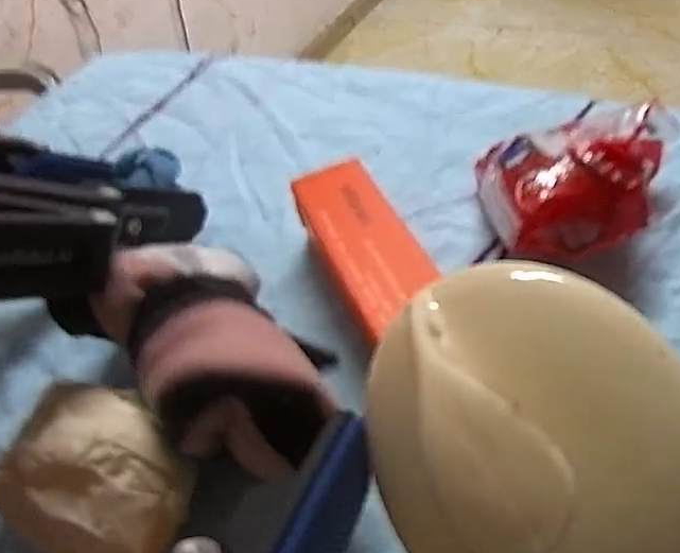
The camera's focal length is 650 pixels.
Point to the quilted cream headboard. The camera can't see the quilted cream headboard from here.
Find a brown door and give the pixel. I'd need a view that shows the brown door, and this one doesn't.
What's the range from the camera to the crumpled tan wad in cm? The distance between the camera and the crumpled tan wad comes out to 13.3 cm.
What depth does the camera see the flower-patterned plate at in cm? I don't see a flower-patterned plate.
